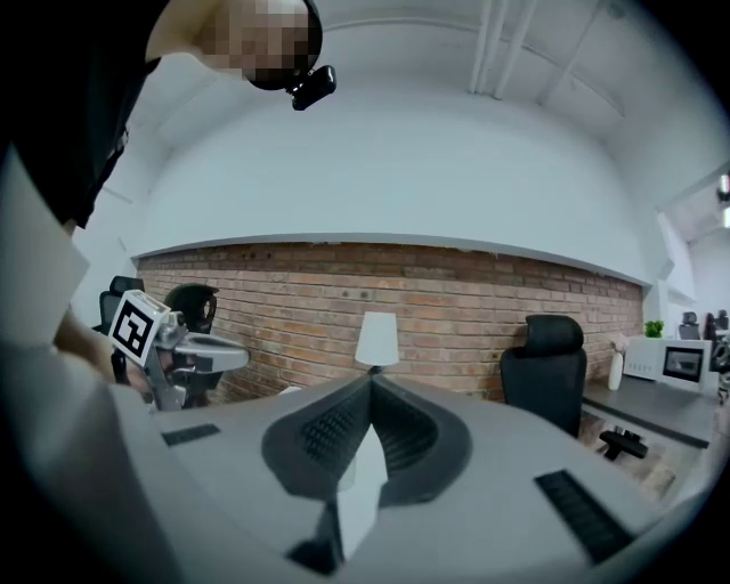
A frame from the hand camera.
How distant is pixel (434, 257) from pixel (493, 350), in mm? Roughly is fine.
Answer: 488 millimetres.
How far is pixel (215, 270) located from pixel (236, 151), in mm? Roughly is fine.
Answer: 820 millimetres.
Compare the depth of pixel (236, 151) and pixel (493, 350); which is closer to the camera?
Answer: Pixel (493, 350).
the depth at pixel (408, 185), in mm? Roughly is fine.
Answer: 638 millimetres.
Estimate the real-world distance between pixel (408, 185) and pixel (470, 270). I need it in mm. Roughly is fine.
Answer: 450 millimetres.
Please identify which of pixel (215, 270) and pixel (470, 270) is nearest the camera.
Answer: Pixel (470, 270).
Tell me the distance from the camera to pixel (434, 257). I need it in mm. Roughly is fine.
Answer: 722 millimetres.
